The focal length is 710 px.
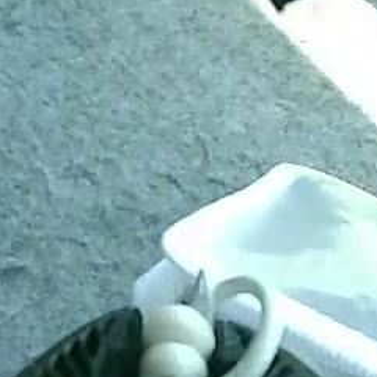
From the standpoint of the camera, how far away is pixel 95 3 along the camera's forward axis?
37.6cm

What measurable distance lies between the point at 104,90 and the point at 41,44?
0.131ft

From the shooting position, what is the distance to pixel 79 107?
0.33 m

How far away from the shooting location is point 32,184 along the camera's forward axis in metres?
0.30

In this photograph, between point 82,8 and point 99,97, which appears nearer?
point 99,97

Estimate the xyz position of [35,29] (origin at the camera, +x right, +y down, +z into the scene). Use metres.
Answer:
(-0.076, -0.079, 0.356)

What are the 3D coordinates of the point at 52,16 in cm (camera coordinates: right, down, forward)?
(-6.9, -8.7, 36.4)

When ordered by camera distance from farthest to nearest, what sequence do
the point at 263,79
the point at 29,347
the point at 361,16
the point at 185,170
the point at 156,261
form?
1. the point at 361,16
2. the point at 263,79
3. the point at 185,170
4. the point at 156,261
5. the point at 29,347

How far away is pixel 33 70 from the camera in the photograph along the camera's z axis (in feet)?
1.12

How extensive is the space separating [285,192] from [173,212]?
5.2 cm

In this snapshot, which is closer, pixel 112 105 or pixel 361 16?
pixel 112 105

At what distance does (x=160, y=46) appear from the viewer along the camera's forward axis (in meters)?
0.37

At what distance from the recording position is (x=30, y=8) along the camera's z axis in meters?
0.36

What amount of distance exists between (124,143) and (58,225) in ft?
0.17

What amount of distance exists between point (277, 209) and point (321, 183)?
0.124ft

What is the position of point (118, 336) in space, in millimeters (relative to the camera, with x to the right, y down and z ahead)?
(-11, 24, 117)

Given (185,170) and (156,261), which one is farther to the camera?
(185,170)

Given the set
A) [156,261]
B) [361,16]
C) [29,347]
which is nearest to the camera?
[29,347]

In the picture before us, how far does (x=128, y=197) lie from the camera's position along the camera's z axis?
30.9cm

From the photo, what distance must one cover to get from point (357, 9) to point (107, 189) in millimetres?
206

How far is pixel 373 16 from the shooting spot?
421mm

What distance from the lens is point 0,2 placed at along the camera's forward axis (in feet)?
1.19

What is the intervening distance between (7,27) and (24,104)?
0.05 m
